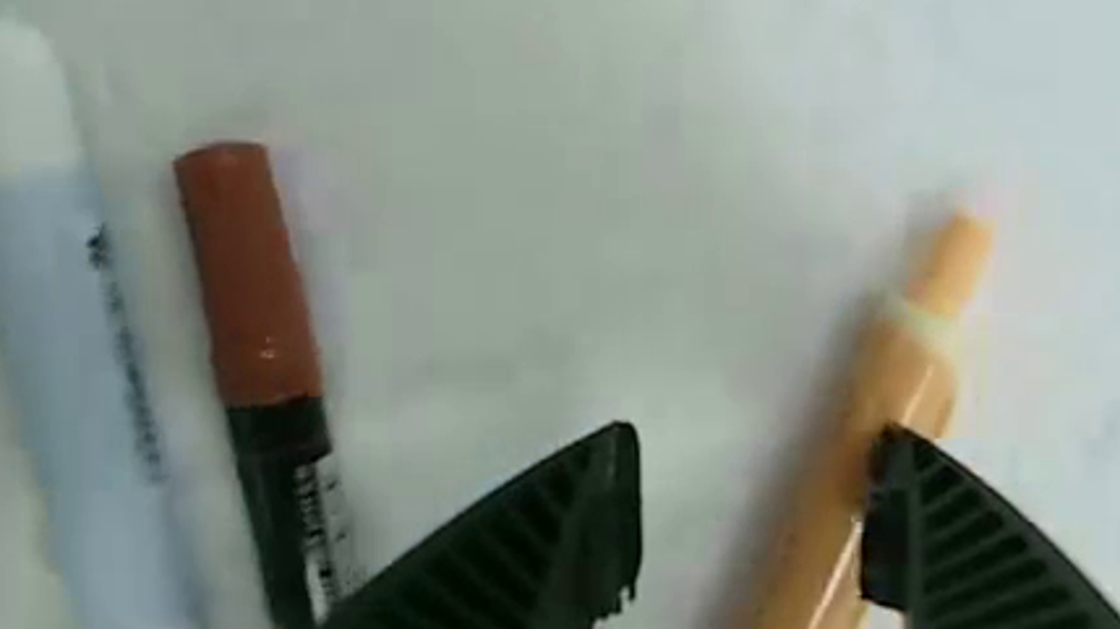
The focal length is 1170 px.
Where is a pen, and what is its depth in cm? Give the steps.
Position in the image: (808, 612)
Opposite edges: (765, 569), (860, 613)
Size in pixels = √((860 − 765)² + (613 − 569)²) = 105 px
Actual size ≈ 1.5 cm
Distance from the camera = focal length × actual size ÷ size in pixels = 1170 × 1.5 ÷ 105 = 16.7 cm
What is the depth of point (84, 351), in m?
0.147
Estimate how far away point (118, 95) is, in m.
0.150
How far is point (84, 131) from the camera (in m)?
0.150
